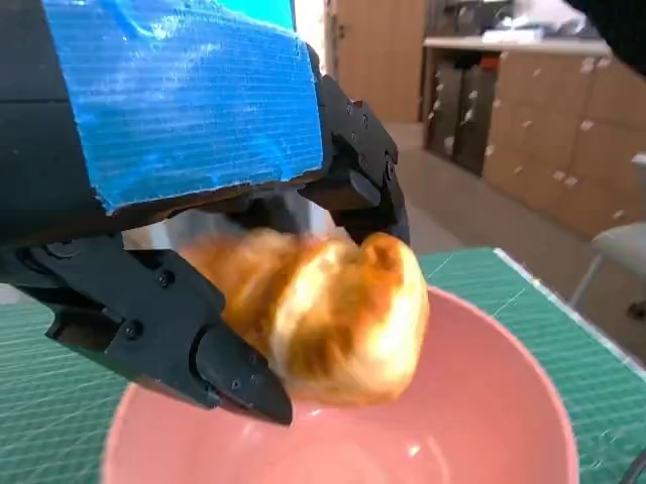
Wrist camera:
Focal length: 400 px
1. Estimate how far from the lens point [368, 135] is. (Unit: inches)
5.4 inches
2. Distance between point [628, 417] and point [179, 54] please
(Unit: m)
0.337 meters
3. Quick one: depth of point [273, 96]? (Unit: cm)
7.7 centimeters
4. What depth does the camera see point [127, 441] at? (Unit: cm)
16.1 centimeters
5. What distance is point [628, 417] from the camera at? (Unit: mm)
263 millimeters
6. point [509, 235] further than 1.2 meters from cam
yes
